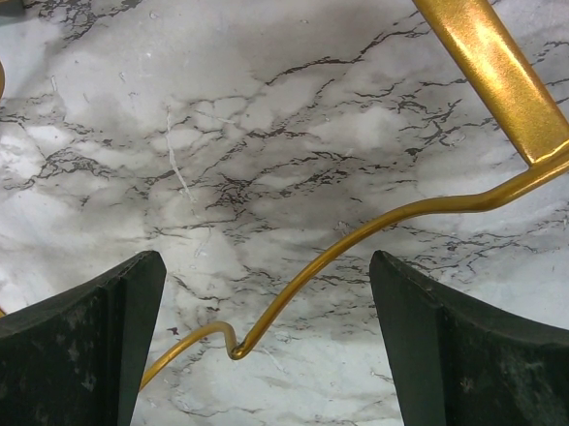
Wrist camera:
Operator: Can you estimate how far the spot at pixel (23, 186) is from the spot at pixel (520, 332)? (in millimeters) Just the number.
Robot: 221
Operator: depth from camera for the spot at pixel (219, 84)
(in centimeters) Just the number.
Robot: 15.3
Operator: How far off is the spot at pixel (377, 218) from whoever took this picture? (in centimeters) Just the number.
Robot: 16.0
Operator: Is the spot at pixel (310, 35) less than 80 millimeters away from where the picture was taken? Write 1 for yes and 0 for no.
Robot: 0
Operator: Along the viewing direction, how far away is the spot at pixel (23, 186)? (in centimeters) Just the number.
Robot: 19.4
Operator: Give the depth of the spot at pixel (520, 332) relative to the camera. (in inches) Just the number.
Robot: 2.7
